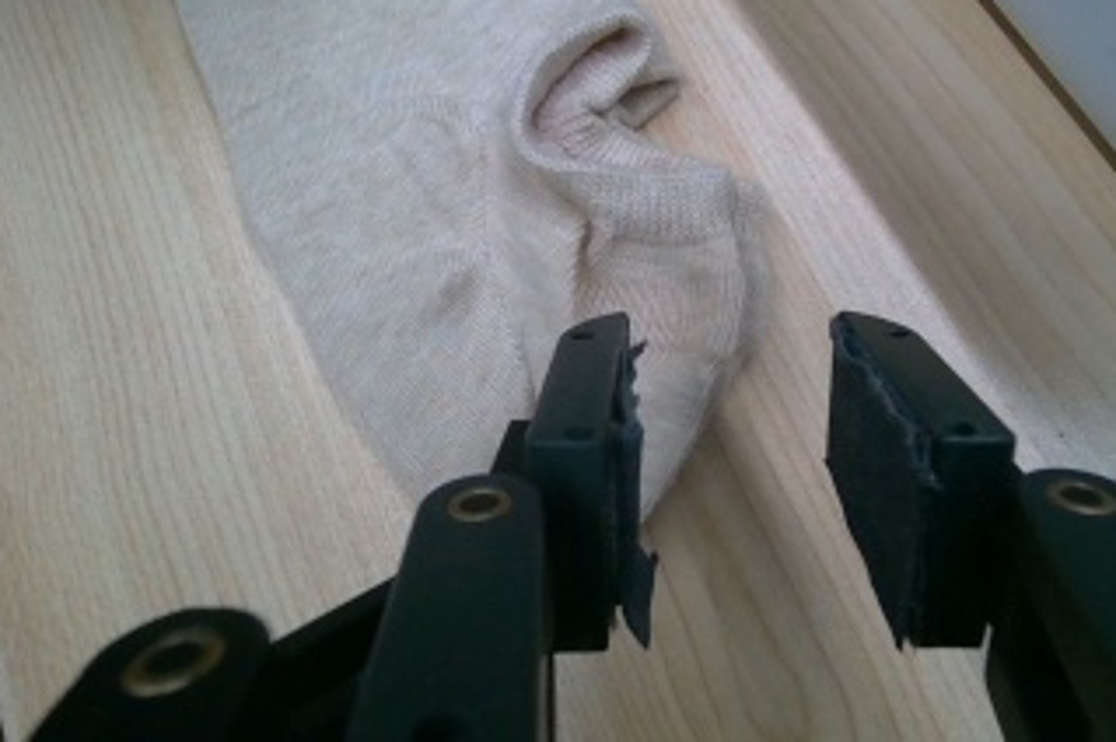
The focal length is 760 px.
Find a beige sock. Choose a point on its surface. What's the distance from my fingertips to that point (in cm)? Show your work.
Where the fingertips would meet: pixel (727, 366), depth ≈ 11.2 cm
Beige sock: pixel (439, 68), depth ≈ 16.0 cm
Forward = object depth - fingertip depth = 16.0 - 11.2 = 4.8 cm
Right of the fingertips ≈ -5.7 cm
Down from the fingertips ≈ -6.0 cm
Total distance = √(forward² + right² + down²) = √(4.8² + (-5.7)² + (-6.0)²) = 9.6 cm
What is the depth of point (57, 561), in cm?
13.3
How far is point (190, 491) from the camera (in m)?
0.136
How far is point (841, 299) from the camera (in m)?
0.142
